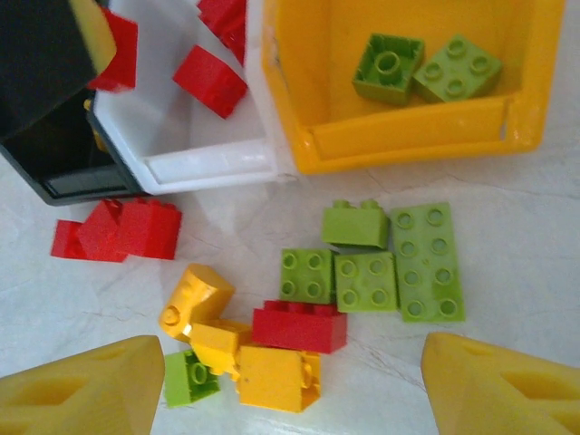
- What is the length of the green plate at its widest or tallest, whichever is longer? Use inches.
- 2.5 in.
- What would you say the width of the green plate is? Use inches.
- 1.2 in.
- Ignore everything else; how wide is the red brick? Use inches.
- 1.0 in.
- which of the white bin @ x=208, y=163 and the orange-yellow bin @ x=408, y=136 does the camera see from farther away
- The white bin.
